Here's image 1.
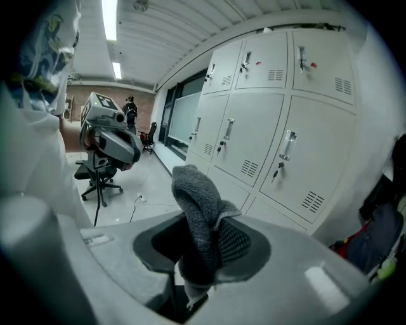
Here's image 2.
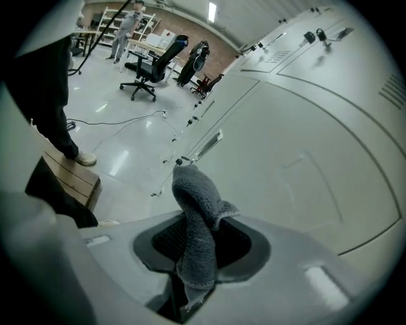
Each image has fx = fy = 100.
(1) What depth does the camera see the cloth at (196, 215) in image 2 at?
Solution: 0.3 feet
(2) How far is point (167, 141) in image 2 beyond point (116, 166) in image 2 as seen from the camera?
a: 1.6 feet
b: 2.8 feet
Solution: a
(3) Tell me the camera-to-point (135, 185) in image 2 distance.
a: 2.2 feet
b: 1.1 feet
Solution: a
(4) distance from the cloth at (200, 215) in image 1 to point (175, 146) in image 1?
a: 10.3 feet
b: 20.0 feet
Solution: a
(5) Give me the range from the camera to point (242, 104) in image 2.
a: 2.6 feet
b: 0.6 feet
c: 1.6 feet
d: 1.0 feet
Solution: b
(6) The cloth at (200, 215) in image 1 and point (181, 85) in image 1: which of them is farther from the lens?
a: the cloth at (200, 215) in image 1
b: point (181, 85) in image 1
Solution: b
